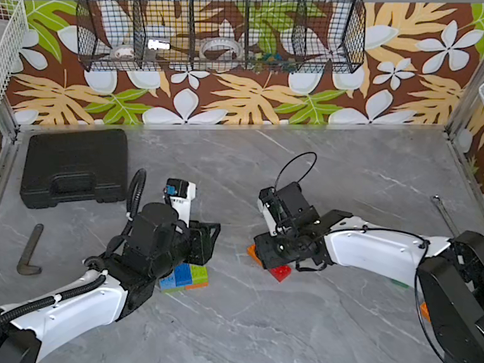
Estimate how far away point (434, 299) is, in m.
0.507
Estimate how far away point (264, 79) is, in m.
1.163
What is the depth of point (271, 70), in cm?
95.5
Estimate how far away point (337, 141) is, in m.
1.215
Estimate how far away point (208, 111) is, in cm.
124.3
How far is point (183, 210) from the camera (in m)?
0.789
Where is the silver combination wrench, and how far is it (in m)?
(436, 198), 1.091 m
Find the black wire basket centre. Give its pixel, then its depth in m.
(282, 20), 0.986 m
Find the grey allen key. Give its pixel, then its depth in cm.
(24, 266), 97.3 cm
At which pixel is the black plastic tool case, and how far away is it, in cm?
(55, 168), 105.5 cm
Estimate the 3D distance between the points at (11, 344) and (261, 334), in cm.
55.2
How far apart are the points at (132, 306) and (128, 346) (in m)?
0.269
